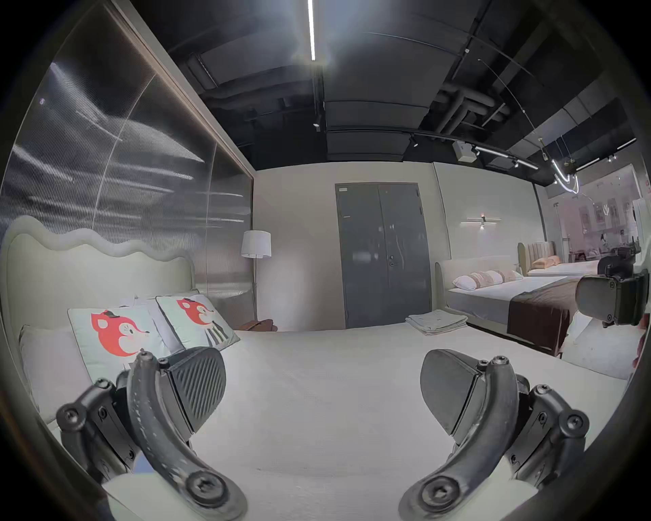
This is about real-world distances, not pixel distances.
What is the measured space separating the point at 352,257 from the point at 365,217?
0.665 meters

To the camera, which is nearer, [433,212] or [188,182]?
[188,182]

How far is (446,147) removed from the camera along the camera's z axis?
3022mm

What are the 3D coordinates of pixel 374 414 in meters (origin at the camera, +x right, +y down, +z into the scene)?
(0.130, 0.417, 0.398)

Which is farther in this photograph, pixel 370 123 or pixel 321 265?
pixel 321 265

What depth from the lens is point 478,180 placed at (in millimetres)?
2915

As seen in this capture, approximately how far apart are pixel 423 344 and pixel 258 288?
254.0 cm

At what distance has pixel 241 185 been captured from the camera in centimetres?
261.0

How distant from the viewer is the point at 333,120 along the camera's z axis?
6.661 feet

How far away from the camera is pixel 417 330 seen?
3.401 feet

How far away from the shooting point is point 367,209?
293.4 centimetres

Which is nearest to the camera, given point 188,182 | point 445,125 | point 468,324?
point 188,182

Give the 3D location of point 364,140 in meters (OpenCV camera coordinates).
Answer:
(0.570, -1.774, 2.468)

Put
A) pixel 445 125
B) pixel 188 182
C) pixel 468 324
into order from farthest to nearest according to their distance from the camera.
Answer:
pixel 445 125, pixel 468 324, pixel 188 182

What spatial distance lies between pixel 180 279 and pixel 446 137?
3.719m

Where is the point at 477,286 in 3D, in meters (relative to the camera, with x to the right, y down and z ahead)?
(2.128, 0.374, 2.158)

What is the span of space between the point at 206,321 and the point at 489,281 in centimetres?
332.9

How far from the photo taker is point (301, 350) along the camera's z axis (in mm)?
928

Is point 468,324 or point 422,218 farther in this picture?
point 422,218

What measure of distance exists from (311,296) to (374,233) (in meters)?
1.354

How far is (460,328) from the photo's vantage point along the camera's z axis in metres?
0.907

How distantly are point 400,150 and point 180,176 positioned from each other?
306.1 centimetres

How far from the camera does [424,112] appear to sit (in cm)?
175.5
